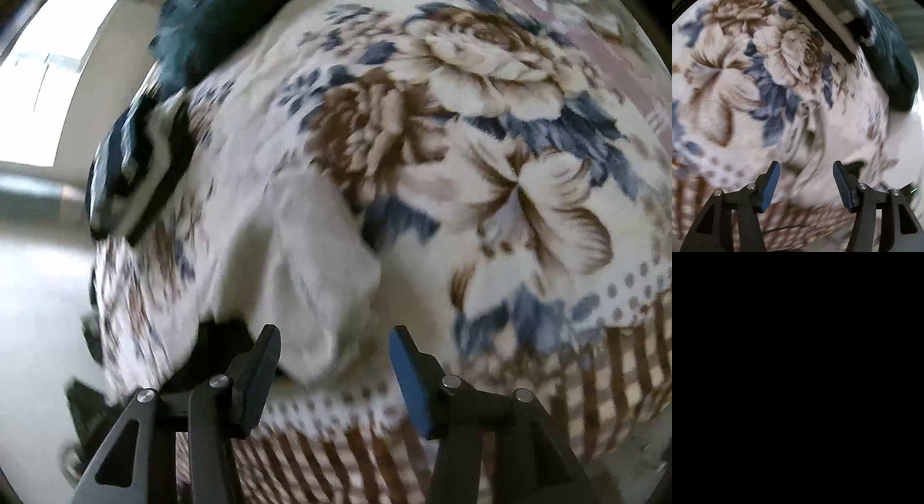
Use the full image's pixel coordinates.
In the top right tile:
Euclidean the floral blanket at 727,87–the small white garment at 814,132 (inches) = 6.7
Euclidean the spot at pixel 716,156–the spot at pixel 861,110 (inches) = 15.8
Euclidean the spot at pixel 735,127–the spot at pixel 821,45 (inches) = 10.8
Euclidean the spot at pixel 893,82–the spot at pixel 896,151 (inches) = 18.1
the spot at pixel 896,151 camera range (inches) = 22.8
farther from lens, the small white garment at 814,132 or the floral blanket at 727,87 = small white garment
